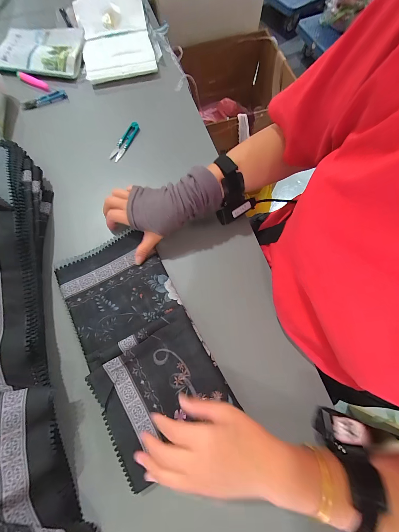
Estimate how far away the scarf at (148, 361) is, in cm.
35.8
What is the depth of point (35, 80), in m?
0.512
